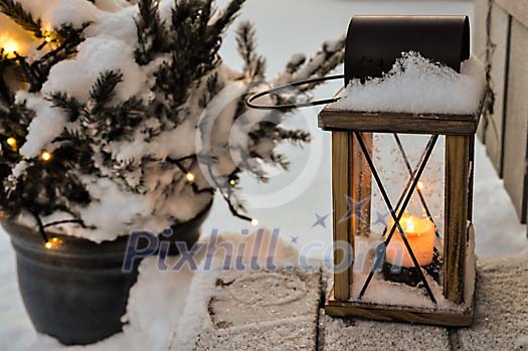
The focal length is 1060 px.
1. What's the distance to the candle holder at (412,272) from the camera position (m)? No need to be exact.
1.07 meters
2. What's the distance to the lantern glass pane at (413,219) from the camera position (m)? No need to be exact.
1.06 meters
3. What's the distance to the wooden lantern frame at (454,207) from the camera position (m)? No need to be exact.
1.01 meters
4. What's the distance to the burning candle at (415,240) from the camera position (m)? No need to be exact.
1.06 meters
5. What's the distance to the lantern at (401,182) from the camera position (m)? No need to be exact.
1.03 meters
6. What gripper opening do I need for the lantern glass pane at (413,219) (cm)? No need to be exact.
9 centimeters
